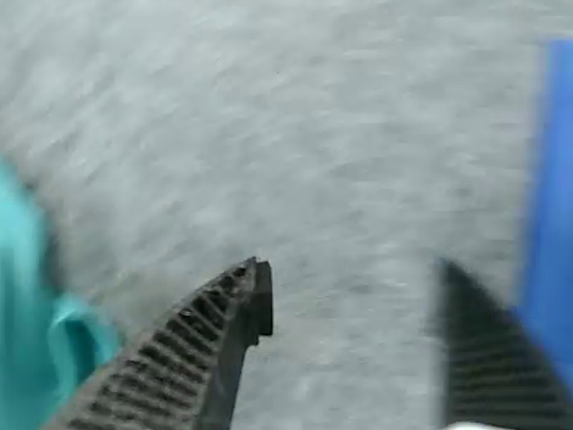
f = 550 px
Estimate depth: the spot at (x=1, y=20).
Approx. 25.4 cm
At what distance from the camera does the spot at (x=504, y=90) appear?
Approx. 22.1 cm
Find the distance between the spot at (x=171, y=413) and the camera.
Approx. 8.9 cm
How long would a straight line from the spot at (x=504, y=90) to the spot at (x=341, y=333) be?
Approx. 11.7 cm
